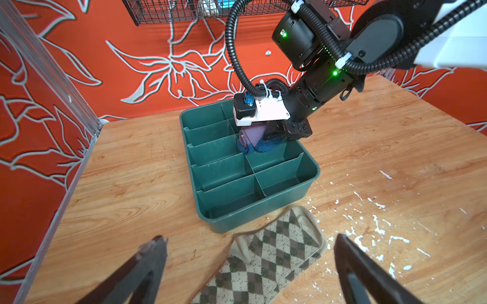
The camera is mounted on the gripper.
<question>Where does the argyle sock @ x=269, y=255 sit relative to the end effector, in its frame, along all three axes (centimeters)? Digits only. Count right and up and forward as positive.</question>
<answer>(4.2, -20.6, 12.4)</answer>
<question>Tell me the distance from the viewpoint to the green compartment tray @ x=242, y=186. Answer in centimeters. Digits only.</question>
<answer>35.2</answer>
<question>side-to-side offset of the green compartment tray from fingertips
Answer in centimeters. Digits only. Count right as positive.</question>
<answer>-0.6</answer>
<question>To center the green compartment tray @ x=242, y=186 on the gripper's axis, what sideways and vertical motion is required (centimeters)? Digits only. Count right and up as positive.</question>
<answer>(-0.6, -13.9)</answer>
